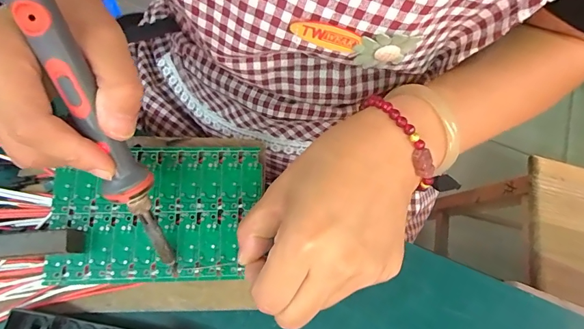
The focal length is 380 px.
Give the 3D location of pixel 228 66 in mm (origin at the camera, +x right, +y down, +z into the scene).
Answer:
(-47, -72, 283)

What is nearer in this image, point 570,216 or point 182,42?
point 182,42

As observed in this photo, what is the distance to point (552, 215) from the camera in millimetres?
523

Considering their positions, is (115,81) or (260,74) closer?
(115,81)

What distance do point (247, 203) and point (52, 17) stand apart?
15.4 cm

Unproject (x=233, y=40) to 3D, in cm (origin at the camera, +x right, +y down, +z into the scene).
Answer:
(-3.8, -8.0, 24.7)

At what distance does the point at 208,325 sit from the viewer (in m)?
0.256

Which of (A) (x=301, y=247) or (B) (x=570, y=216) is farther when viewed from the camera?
(B) (x=570, y=216)

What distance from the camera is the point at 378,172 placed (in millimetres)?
203

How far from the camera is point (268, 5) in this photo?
8.44 inches

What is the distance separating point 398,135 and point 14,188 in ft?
0.883

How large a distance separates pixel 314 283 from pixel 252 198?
9.7 cm

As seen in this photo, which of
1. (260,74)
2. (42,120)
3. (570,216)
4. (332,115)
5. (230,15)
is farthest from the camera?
(570,216)

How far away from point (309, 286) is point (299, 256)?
0.065 feet

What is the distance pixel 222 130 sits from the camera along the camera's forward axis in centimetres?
38.0

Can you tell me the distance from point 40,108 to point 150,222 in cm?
8.7

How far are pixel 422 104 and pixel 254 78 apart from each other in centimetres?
13.1

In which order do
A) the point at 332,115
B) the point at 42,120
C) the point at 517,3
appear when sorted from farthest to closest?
the point at 332,115 → the point at 517,3 → the point at 42,120

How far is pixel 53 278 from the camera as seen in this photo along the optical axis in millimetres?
248

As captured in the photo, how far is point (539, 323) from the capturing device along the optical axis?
26.0 centimetres

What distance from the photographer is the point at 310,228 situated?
17.9 cm

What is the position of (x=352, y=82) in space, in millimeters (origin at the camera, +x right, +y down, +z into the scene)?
(48, -65, 303)

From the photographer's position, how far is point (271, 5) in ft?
0.703
